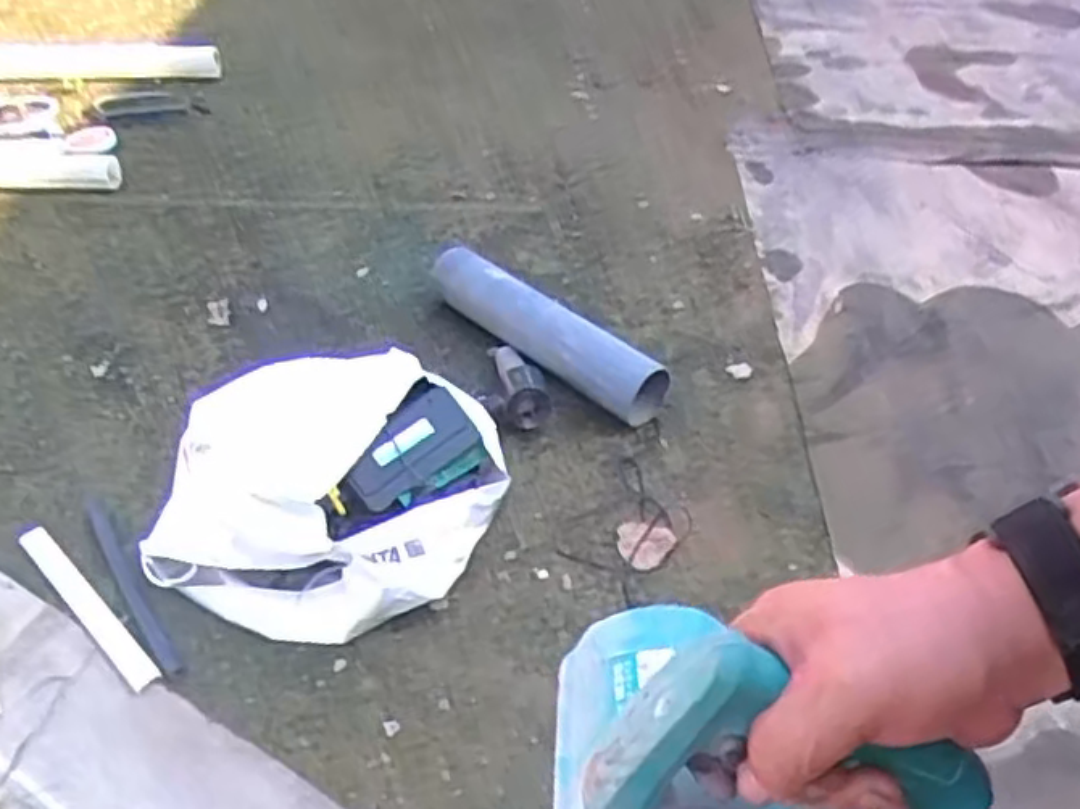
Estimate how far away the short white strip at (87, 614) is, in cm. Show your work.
Endpoints: (29, 529), (149, 684)
Physical size ≈ 21.8 cm
Apparent size = √((149 - 29)² + (684 - 529)²) = 196 px
Focal length ≈ 980 px
Depth = focal length × physical size / apparent size = 980 × 21.8 / 196 = 109.0 cm
